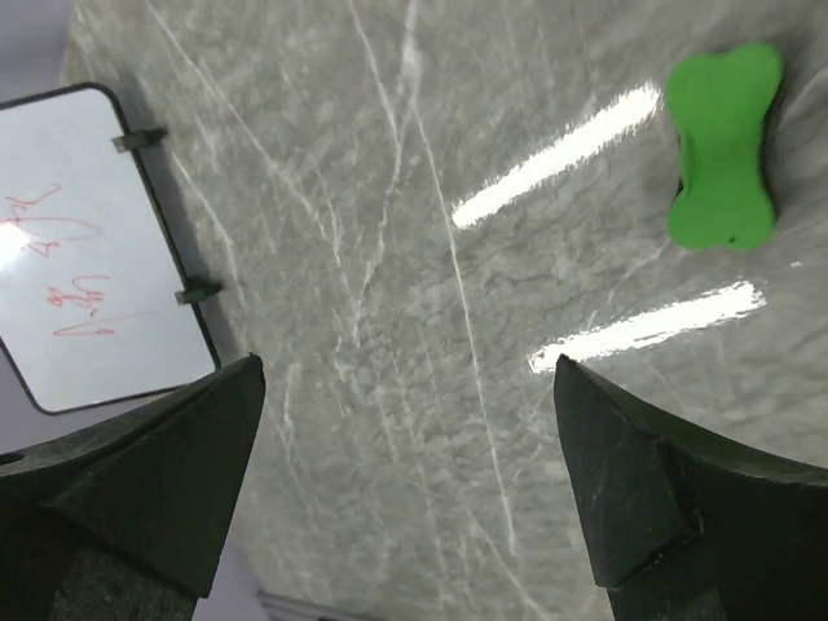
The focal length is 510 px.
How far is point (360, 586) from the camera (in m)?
0.587
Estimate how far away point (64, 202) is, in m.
0.467
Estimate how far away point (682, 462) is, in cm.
7.8
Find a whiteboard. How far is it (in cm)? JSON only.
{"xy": [96, 330], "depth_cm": 51.0}
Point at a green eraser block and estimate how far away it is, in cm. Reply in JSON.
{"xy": [719, 96], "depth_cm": 18.0}
